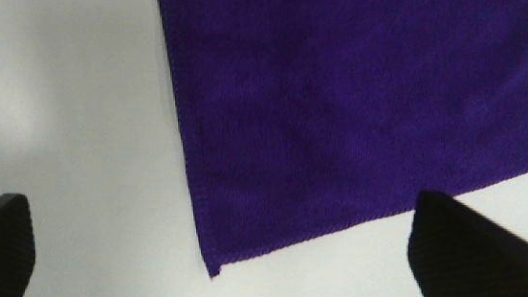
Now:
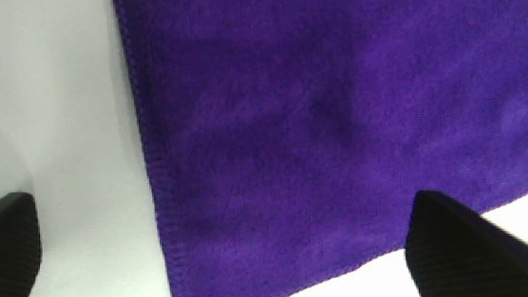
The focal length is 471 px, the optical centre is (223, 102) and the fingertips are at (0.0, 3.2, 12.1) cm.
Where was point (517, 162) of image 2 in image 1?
[485, 150]
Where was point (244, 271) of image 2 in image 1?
[253, 217]
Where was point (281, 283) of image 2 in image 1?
[283, 231]
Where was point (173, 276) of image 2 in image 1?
[198, 214]
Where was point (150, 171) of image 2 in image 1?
[181, 128]
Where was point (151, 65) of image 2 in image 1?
[183, 49]
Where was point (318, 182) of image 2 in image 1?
[309, 150]
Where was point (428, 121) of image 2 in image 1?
[399, 108]
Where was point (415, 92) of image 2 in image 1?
[386, 84]
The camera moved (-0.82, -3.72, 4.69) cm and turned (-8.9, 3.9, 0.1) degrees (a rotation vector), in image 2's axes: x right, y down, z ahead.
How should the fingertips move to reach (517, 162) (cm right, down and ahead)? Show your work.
Match in image 1: (485, 150)
Lens distortion: small
With the camera's turn undone = (485, 150) rotated by (8.9, -3.9, -0.1) degrees = (444, 76)
Shift in y = 76 - 162 = -86 px
Pixels from centre = 76 - 102 = -26 px
Depth = (focal length × move down - pixels from centre × move ahead) / shift = (471 × (-3.72) - (-26) × 4.69) / (-86) = (-1752.12 - (-121.94)) / (-86) = -1630.18 / (-86) = 19.0 cm
Right of the camera = (x - centre x) × depth / focal length = (517 - 223) × 19.0 / 471 = 11.9 cm
Down from the camera = (y - centre y) × depth / focal length = (162 - 102) × 19.0 / 471 = 2.4 cm
From the fingertips = (right, down, depth) - fingertips = (11.9, 2.4, 19.0) - (0.0, 3.2, 12.1) = (11.9, -0.8, 6.9) cm
Between the fingers? no
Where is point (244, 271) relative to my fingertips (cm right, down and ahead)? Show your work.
Match in image 1: (253, 217)
Lens distortion: small
With the camera's turn undone = (253, 217) rotated by (8.9, -3.9, -0.1) degrees = (221, 142)
Shift in y = 142 - 271 = -129 px
Pixels from centre = 142 - 102 = 40 px
Depth = (focal length × move down - pixels from centre × move ahead) / shift = (471 × (-3.72) - 40 × 4.69) / (-129) = (-1752.12 - 187.6) / (-129) = -1939.72 / (-129) = 15.0 cm
Right of the camera = (x - centre x) × depth / focal length = (244 - 223) × 15.0 / 471 = 0.7 cm
Down from the camera = (y - centre y) × depth / focal length = (271 - 102) × 15.0 / 471 = 5.4 cm
From the fingertips = (right, down, depth) - fingertips = (0.7, 5.4, 15.0) - (0.0, 3.2, 12.1) = (0.7, 2.2, 2.9) cm
Between the fingers? no
